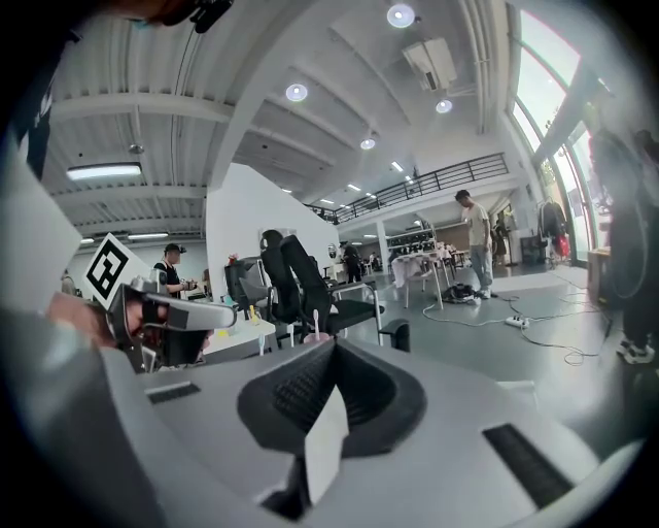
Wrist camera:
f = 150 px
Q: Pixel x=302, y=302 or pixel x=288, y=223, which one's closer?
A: Pixel x=302, y=302
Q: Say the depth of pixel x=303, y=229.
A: About 437cm
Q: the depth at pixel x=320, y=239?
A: About 492cm
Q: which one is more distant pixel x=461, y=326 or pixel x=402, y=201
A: Pixel x=402, y=201
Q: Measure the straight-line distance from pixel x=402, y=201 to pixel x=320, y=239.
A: About 347cm
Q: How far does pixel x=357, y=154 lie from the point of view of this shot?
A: About 598cm
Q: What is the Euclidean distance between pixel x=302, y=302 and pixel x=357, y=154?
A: About 706cm
